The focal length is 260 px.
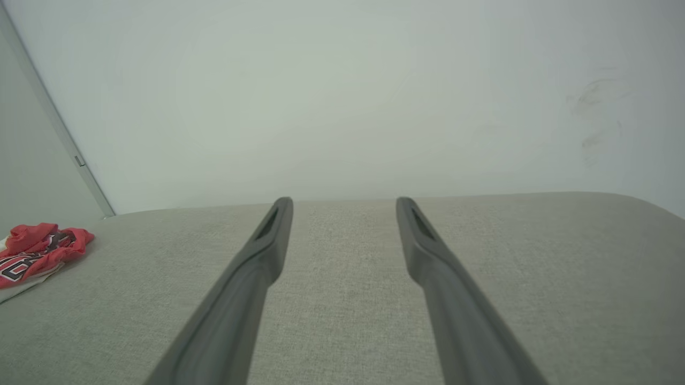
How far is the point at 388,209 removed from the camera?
42.8 centimetres

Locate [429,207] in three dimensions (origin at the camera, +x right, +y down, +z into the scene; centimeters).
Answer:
(13.8, 2.7, 41.4)

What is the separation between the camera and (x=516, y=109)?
524 mm

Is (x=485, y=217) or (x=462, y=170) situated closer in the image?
(x=485, y=217)

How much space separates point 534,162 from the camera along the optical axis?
56.1 cm

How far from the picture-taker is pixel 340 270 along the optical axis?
11.73 inches

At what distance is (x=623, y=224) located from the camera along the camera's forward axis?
31.1cm

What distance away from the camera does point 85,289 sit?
0.334 metres

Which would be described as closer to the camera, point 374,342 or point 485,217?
point 374,342

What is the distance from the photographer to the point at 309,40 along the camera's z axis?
1.789 feet

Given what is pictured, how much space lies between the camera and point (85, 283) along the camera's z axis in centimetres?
34.5

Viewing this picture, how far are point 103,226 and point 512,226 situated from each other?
0.771 meters

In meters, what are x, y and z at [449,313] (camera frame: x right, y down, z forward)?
(0.027, 0.031, 0.064)

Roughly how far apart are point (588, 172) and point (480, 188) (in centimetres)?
22.3

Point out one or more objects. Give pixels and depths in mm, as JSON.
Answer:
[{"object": "wall", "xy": [342, 80], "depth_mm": 566}]

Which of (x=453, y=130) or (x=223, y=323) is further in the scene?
(x=453, y=130)

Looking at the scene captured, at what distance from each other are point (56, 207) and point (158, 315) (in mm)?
810

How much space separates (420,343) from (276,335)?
12.7 centimetres
